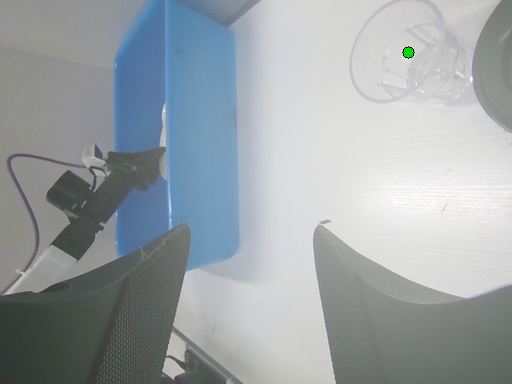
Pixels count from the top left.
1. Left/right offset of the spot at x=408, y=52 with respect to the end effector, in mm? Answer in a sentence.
That's 151mm to the right.
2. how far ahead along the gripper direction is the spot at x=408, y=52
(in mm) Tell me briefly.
Around 229mm to go.
